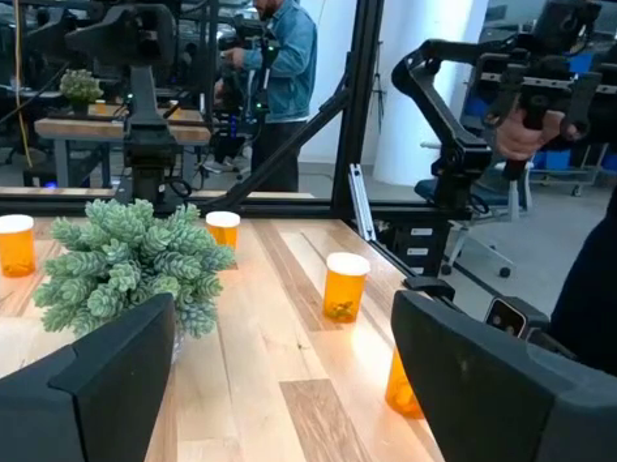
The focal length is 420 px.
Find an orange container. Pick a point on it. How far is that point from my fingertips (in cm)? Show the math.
Where the fingertips would meet: pixel (289, 312), depth ≈ 11.0 cm
Orange container: pixel (9, 226), depth ≈ 50.9 cm
Forward = object depth - fingertip depth = 50.9 - 11.0 = 39.9 cm
Right of the fingertips ≈ -30.1 cm
Down from the fingertips ≈ -3.3 cm
Distance = √(forward² + right² + down²) = √(39.9² + (-30.1)² + (-3.3)²) = 50.1 cm
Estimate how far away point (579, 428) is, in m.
0.05
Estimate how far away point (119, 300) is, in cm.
30.2
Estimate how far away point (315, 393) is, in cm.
35.9
